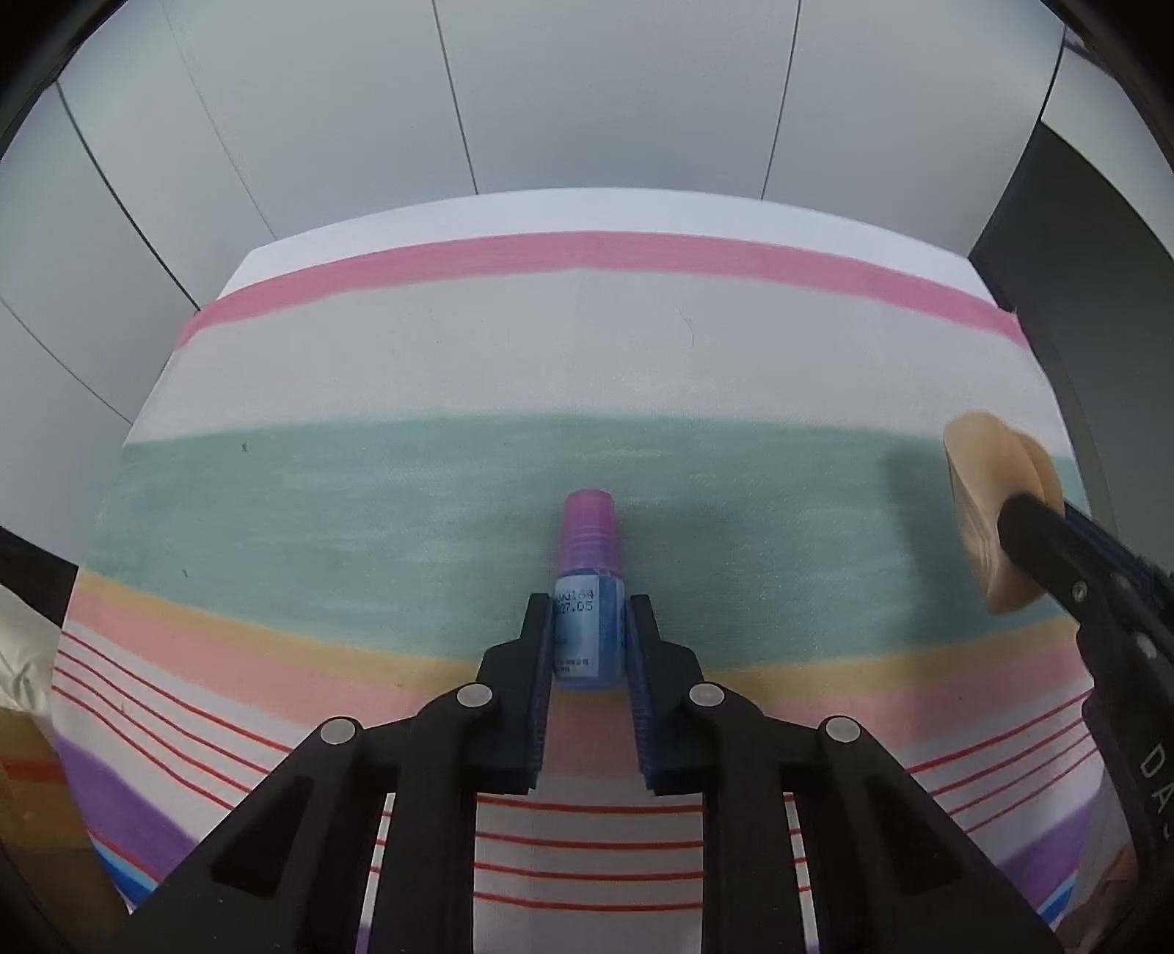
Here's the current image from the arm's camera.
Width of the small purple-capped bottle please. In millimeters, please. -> About 17 mm
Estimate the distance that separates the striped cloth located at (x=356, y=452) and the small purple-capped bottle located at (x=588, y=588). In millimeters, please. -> About 104 mm
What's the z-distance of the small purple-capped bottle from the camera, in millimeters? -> About 110 mm
